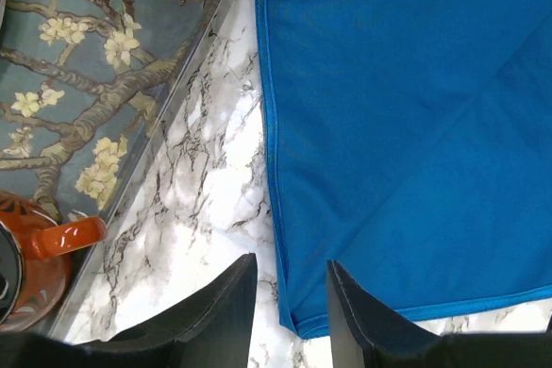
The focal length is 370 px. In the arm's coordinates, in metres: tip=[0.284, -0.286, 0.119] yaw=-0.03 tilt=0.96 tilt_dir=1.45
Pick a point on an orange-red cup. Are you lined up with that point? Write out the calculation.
Orange-red cup: at (57, 239)
Spot straight below the gripper: (275, 262)
Offset right in the picture ≈ -0.107 m
Offset up in the picture ≈ 0.013 m
Picture right, in the arm's axes = (cos(yaw), sin(yaw)) = (cos(-0.03), sin(-0.03)) = (1.000, -0.030)
Picture up, in the arm's axes = (-sin(yaw), cos(yaw)) = (0.030, 1.000)
Move = offset right * picture right + offset up * picture up = -0.107 * (1.000, -0.030) + 0.013 * (0.030, 1.000) = (-0.107, 0.016) m
Goal = tip + move = (0.284, -0.286) + (-0.107, 0.016) = (0.177, -0.270) m
Length of the move = sqrt((-0.107)^2 + 0.016^2) = 0.108 m
Lined up (within 0.02 m)? 0.108 >= 0.02, so no
